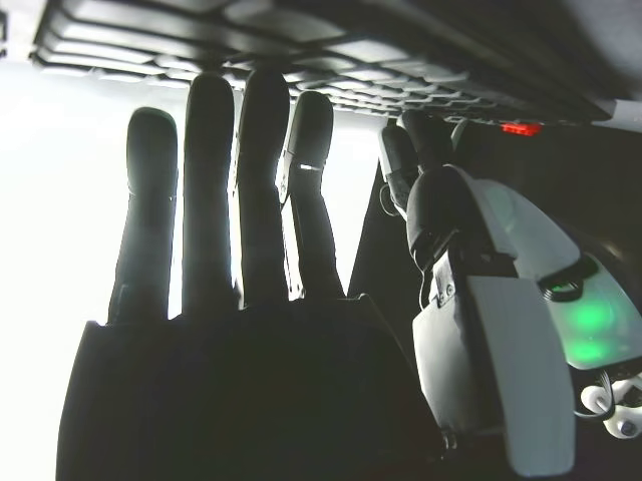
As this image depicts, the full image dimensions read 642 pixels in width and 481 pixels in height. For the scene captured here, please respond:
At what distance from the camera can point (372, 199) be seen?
0.497 m

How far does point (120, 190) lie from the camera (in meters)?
0.325

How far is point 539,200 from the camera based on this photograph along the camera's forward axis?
0.485 meters
